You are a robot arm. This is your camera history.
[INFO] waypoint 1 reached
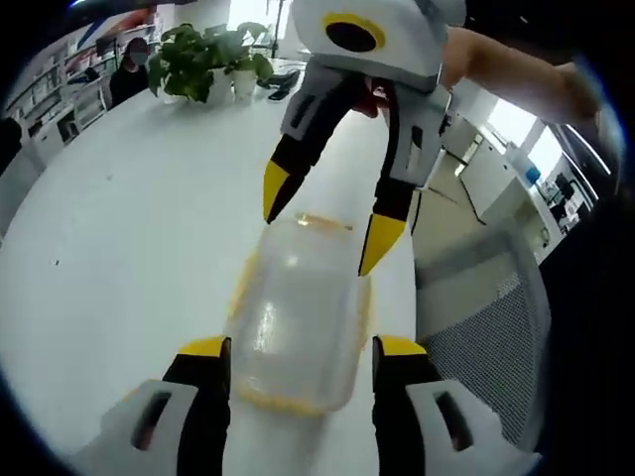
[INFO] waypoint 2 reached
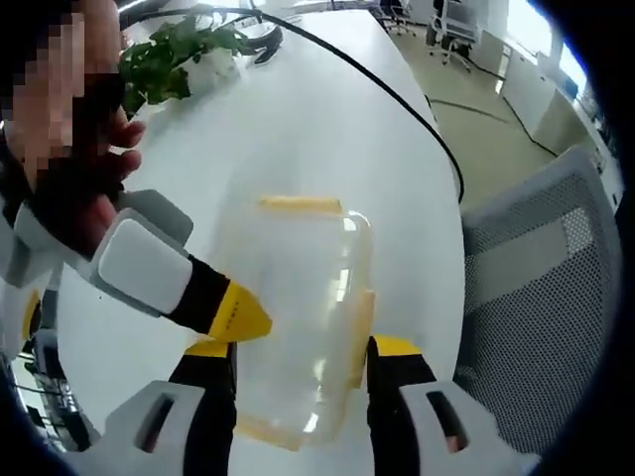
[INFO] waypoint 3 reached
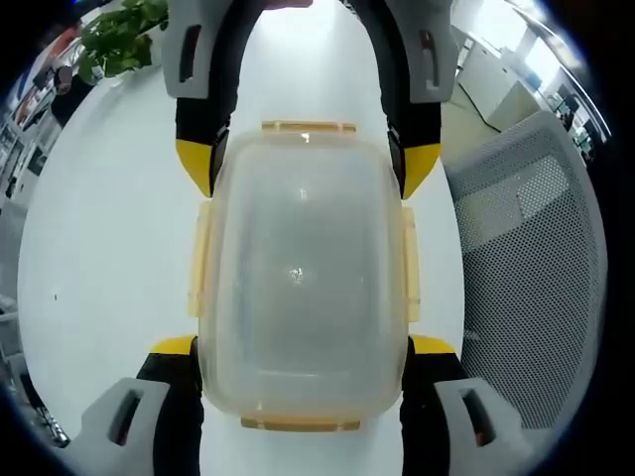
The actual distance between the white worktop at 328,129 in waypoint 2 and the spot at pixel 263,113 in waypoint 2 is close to 5 inches.
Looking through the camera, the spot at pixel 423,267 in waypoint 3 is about 7 inches away.
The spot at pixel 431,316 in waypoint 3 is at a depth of 6 inches.
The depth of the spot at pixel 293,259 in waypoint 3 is 6 inches.
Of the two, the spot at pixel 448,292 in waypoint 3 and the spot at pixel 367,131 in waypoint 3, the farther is the spot at pixel 367,131 in waypoint 3.
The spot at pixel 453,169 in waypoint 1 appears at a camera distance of 98 inches.
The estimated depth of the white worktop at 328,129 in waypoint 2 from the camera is 11 inches.
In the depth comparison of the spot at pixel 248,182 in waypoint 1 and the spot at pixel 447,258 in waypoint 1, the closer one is the spot at pixel 447,258 in waypoint 1.
